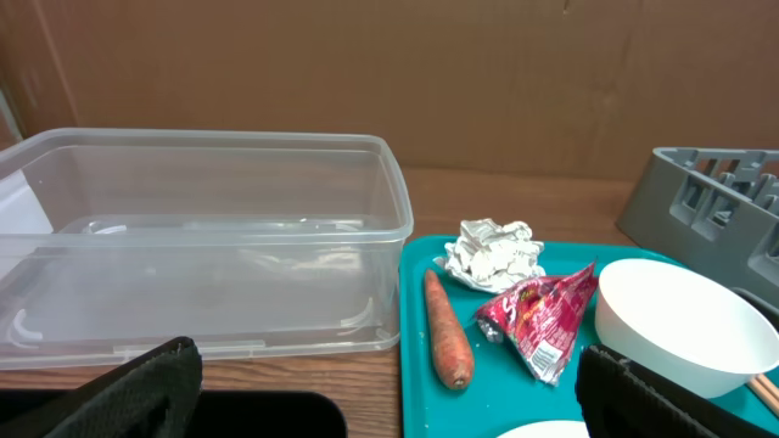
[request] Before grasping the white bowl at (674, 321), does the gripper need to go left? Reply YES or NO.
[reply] NO
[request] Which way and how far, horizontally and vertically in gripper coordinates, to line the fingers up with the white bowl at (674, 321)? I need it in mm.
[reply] The gripper should go 211 mm right and 124 mm down.
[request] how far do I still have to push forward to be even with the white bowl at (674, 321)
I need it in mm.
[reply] Around 158 mm forward.
